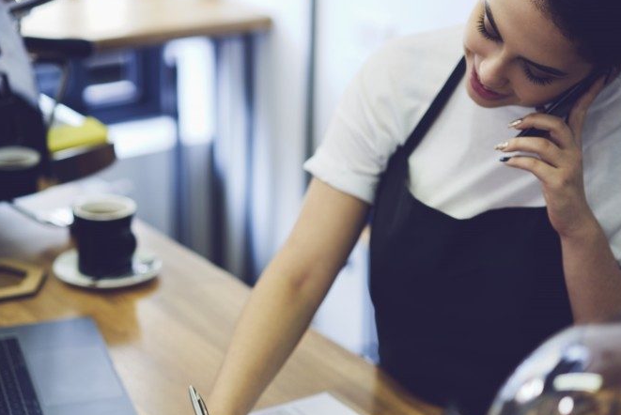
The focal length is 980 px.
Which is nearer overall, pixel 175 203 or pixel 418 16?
pixel 418 16

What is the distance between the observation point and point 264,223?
3.24 metres

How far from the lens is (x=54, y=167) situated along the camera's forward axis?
5.39 ft

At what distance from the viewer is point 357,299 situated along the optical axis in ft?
9.70

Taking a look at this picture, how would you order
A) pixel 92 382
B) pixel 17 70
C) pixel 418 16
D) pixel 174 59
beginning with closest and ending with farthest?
pixel 92 382
pixel 17 70
pixel 418 16
pixel 174 59

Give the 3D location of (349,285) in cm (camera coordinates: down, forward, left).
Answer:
(24, 297, -12)

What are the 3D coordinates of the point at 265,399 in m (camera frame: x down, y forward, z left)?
(0.24, 1.23, 0.06)

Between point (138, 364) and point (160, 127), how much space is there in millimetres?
2230

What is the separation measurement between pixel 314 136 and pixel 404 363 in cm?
173

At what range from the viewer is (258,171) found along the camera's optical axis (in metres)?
3.19

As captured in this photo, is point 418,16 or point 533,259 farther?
point 418,16

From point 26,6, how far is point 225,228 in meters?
1.86

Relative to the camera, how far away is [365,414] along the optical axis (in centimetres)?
120

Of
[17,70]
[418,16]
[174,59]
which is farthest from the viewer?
[174,59]

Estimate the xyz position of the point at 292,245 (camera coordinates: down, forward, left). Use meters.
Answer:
(0.05, 1.29, 0.02)

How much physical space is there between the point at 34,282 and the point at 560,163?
0.81 m

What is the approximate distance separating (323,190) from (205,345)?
271 mm

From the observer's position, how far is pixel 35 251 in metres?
1.61

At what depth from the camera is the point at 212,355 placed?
1325 millimetres

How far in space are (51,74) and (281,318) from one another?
222 centimetres

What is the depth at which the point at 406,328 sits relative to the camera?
1.34 m

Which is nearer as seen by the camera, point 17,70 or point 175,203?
point 17,70

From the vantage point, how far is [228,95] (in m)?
3.18
